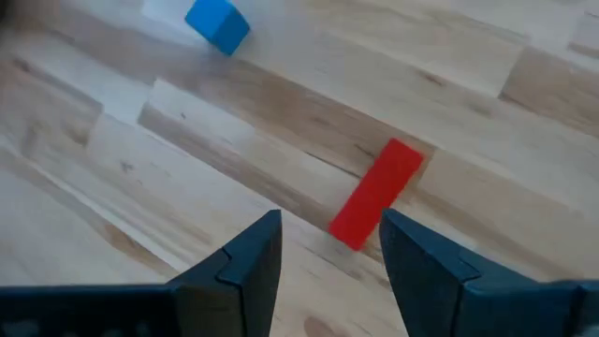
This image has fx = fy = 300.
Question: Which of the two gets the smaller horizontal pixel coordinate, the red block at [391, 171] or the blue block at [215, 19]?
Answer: the blue block

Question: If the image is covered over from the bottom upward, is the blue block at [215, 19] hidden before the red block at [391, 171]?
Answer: no

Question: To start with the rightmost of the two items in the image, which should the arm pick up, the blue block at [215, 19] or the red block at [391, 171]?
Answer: the red block

